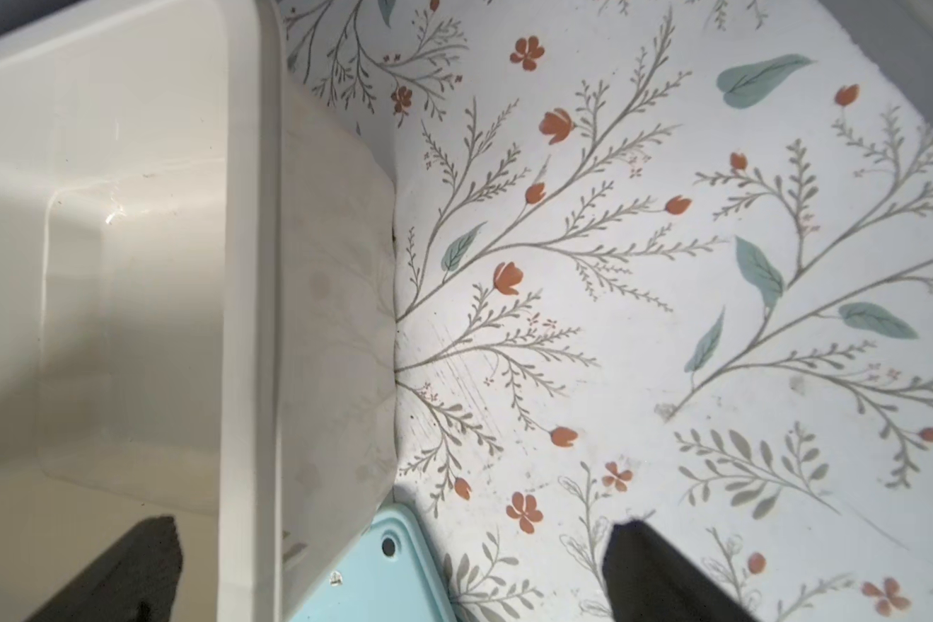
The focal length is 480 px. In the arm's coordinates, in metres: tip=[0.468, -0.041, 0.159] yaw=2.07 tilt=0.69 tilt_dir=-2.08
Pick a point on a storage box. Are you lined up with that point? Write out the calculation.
Storage box: at (251, 224)
Spot straight below the gripper: (525, 417)
Gap right in the picture ≈ -0.049 m
Gap up in the picture ≈ 0.065 m
Picture right, in the arm's axes = (cos(yaw), sin(yaw)) = (cos(2.07), sin(2.07)) = (-0.479, 0.878)
Picture up, in the arm's axes = (-sin(yaw), cos(yaw)) = (-0.878, -0.479)
Move = gap right × picture right + gap up × picture up = -0.049 × (-0.479, 0.878) + 0.065 × (-0.878, -0.479) = (-0.034, -0.074) m
Goal = tip + move = (0.468, -0.041) + (-0.034, -0.074) = (0.434, -0.115) m
Length of the move = √((-0.034)² + (-0.074)²) = 0.081 m
Lined up (within 0.02 m)? 0.081 ≥ 0.02, so no
